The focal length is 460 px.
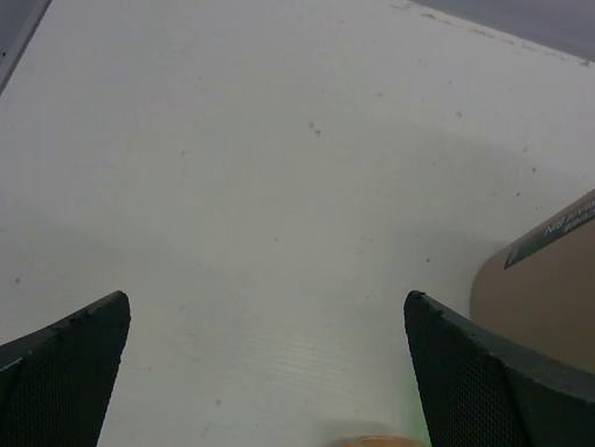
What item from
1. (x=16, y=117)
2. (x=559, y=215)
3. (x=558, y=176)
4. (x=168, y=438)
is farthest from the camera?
(x=558, y=176)

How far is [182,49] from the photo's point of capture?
49.5 centimetres

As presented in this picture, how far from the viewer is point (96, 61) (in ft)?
1.529

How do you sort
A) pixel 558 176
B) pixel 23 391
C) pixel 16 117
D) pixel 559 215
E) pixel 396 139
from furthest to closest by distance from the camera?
pixel 558 176
pixel 396 139
pixel 16 117
pixel 559 215
pixel 23 391

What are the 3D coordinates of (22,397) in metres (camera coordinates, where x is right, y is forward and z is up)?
(-0.059, 0.094, -0.037)

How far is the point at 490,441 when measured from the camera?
0.080m

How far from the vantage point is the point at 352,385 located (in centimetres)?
39.1

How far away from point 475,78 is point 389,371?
0.382 metres

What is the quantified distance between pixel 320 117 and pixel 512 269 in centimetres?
24.6

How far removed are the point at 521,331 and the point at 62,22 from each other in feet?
1.747

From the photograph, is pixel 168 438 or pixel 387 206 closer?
pixel 168 438

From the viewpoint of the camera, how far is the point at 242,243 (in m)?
0.422

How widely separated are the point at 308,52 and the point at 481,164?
0.772 ft

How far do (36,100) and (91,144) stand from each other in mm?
71

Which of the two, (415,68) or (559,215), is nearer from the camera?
(559,215)

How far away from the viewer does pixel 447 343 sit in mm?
101

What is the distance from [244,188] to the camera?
0.445m

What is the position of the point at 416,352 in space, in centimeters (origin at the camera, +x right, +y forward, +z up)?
(3.4, 12.9, -3.7)

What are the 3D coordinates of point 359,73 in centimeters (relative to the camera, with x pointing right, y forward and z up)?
(7.1, 53.8, 17.3)

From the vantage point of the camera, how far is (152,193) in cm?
42.2

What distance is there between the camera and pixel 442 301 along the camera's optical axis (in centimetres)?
44.4

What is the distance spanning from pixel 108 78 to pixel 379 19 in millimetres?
335

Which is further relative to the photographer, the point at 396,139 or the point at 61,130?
the point at 396,139
